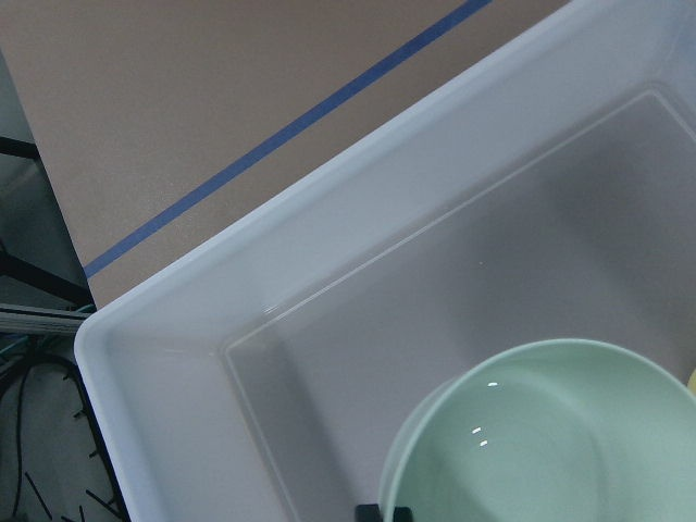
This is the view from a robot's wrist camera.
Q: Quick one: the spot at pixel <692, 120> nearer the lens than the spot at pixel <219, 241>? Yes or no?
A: No
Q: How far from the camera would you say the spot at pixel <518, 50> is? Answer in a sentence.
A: The depth of the spot at pixel <518, 50> is 19.4 cm.
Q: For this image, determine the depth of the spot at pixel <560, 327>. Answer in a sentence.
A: The spot at pixel <560, 327> is at a depth of 26.3 cm.
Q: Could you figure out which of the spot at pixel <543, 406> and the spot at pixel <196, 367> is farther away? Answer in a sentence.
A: Of the spot at pixel <543, 406> and the spot at pixel <196, 367>, the one farther from the camera is the spot at pixel <196, 367>.
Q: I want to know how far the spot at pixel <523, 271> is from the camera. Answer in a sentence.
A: In camera coordinates, the spot at pixel <523, 271> has a depth of 27.4 cm.
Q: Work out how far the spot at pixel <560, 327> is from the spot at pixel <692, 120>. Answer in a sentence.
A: The segment joining the spot at pixel <560, 327> and the spot at pixel <692, 120> has a length of 12.9 cm.
